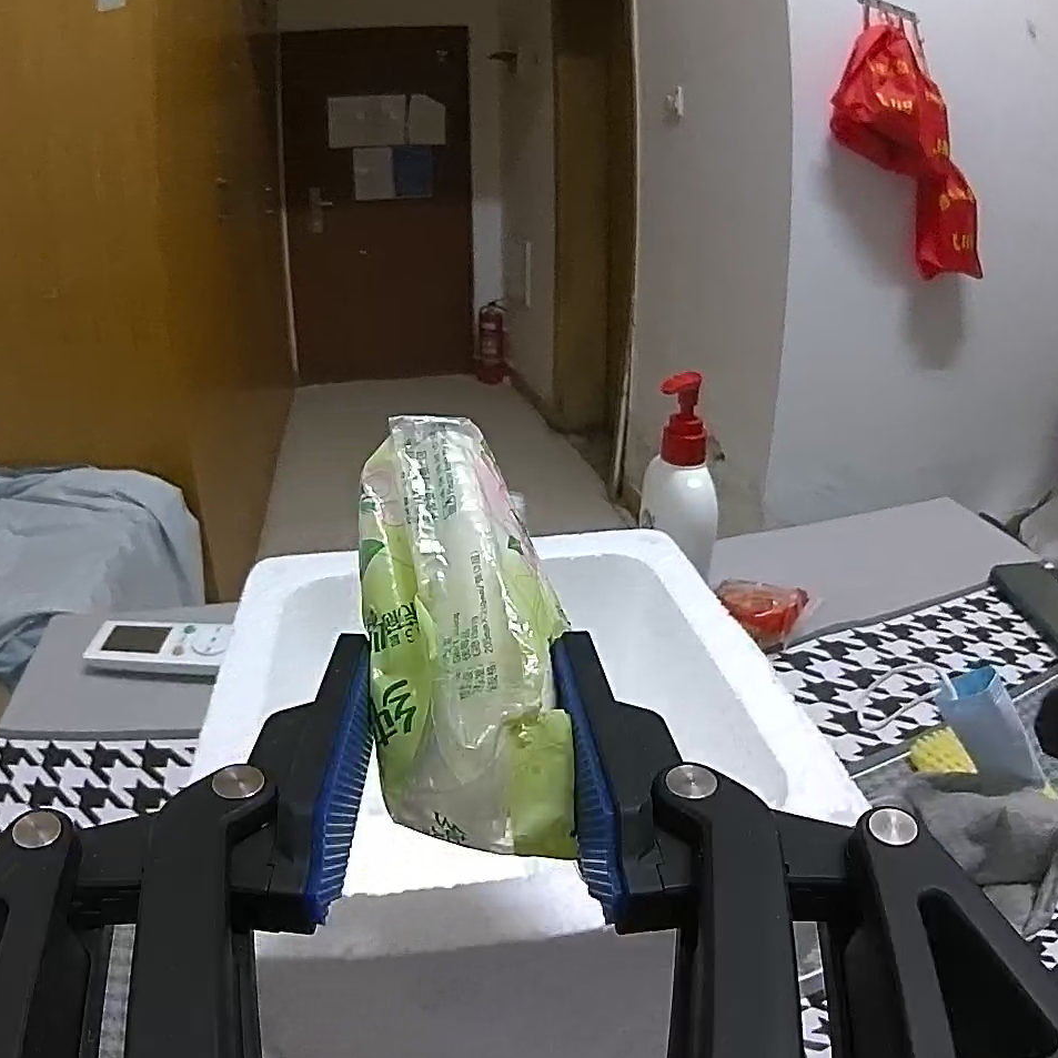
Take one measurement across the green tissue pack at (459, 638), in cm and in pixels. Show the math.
Actual size ≈ 3.1 cm
Edge pixels: (372, 642), (562, 634)
Size in pixels = √((562 - 372)² + (642 - 634)²) = 190 px
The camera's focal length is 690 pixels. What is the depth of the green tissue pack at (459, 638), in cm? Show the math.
Depth = focal length · actual size / size in pixels = 690 · 3.1 / 190 = 11.3 cm
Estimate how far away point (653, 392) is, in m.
2.038
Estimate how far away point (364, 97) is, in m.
3.311
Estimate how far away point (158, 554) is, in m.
1.206
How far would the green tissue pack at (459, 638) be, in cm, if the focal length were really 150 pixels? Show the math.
Depth = focal length · actual size / size in pixels = 150 · 3.1 / 190 = 2.4 cm
